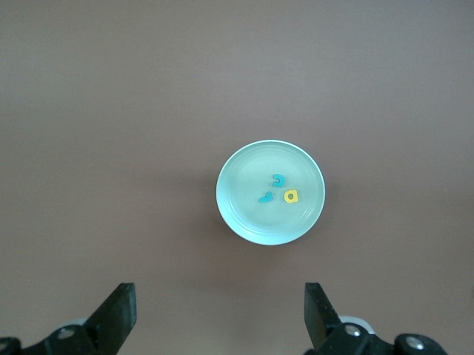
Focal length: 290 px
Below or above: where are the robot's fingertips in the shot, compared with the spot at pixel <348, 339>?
Above
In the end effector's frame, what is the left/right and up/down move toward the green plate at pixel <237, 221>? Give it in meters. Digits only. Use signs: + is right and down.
(0.006, 0.050)
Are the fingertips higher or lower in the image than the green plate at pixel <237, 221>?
Lower
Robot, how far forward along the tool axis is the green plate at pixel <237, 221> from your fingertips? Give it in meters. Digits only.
0.384
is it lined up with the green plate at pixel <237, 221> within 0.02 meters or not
No
